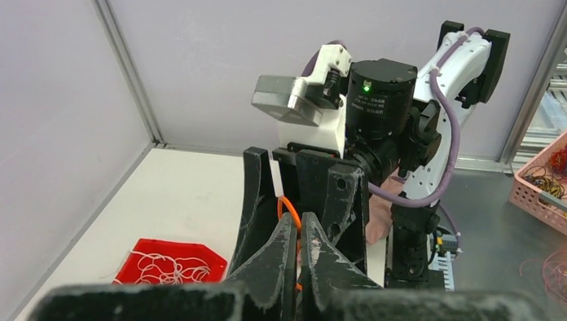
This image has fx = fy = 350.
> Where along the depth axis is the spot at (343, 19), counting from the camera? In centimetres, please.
roughly 77.6 cm
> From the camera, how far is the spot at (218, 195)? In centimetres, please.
roughly 91.0 cm
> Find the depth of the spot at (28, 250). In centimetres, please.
roughly 75.3 cm
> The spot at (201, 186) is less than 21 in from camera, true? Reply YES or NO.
NO
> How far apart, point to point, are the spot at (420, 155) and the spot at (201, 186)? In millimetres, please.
roughly 686 mm
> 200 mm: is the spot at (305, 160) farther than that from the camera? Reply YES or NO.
YES
